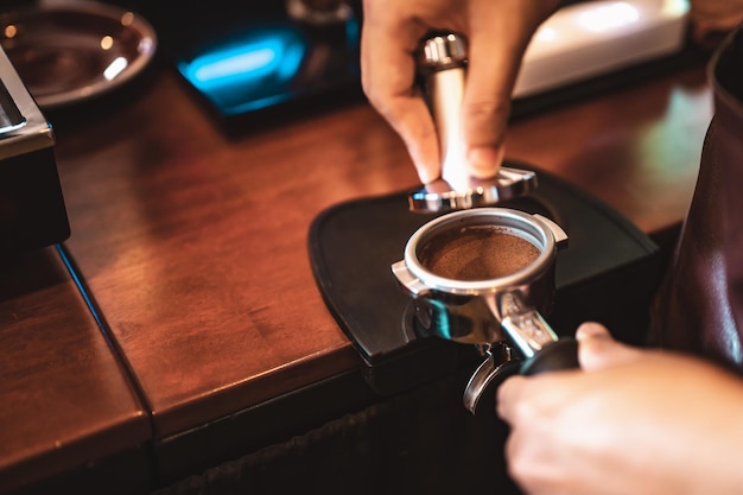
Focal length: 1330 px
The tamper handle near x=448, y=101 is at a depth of 0.647m.
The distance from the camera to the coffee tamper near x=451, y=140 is 0.644m.
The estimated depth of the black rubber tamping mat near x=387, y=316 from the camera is 0.645m.
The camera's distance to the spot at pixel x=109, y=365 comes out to 0.629m.
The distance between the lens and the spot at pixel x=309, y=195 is 0.758m.
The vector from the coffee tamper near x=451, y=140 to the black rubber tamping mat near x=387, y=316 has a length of 0.091m.
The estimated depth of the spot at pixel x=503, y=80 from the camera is 0.636m.
